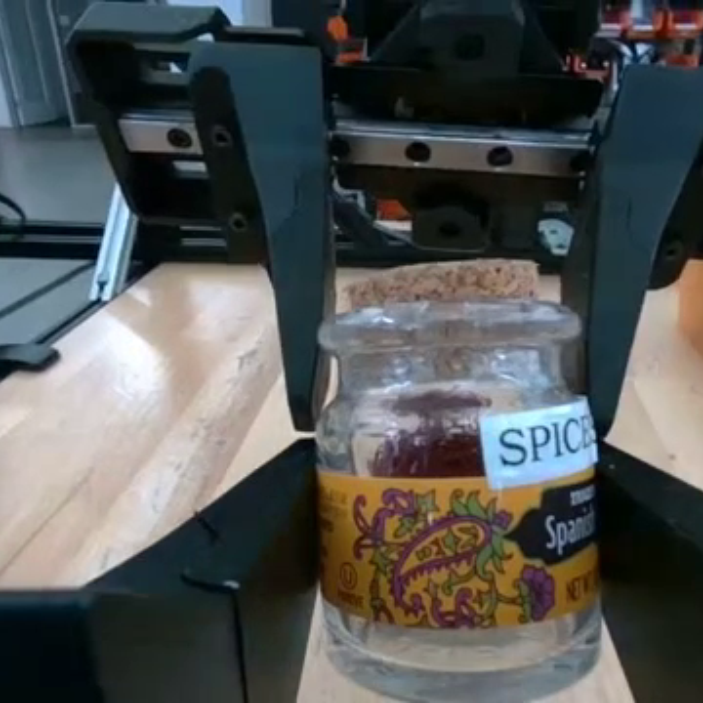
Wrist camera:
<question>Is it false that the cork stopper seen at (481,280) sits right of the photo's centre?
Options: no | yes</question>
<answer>no</answer>
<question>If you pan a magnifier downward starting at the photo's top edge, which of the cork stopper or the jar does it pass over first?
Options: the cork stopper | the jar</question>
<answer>the cork stopper</answer>
